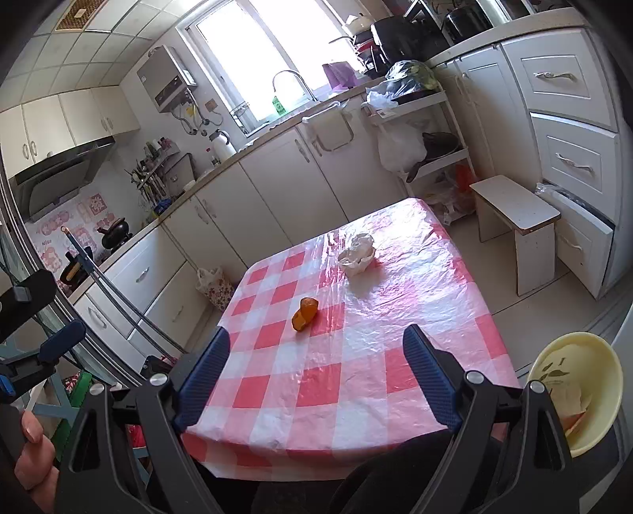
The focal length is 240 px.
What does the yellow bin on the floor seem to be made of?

It seems to be made of plastic.

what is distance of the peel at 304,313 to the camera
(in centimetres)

36.6

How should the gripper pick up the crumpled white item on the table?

Pinch it gently from both sides.

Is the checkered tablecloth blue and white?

No, it's red and white.

